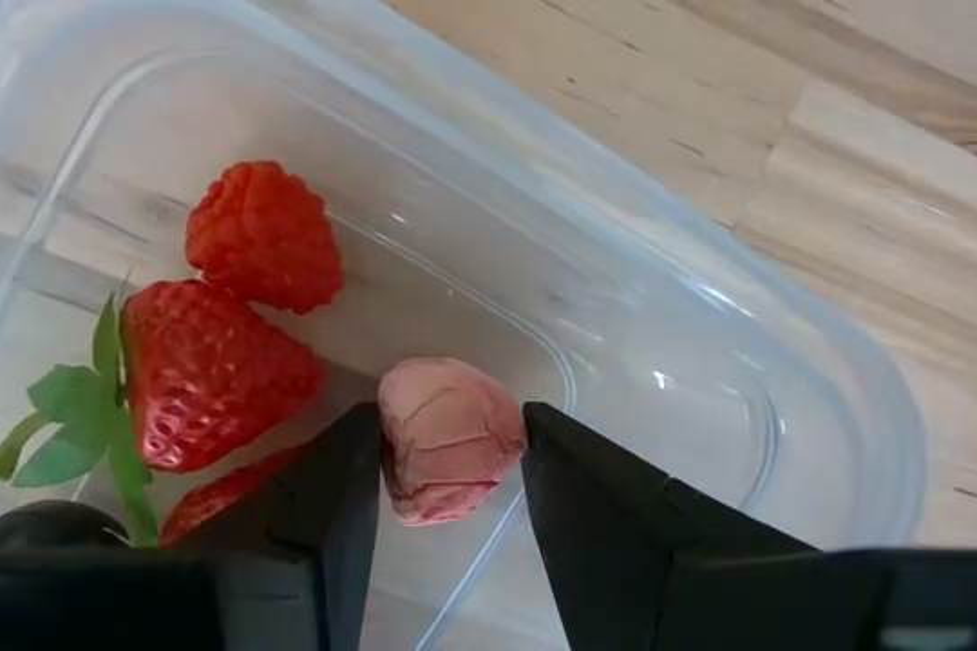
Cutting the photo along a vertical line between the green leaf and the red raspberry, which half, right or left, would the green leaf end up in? left
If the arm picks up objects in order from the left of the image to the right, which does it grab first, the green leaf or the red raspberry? the green leaf
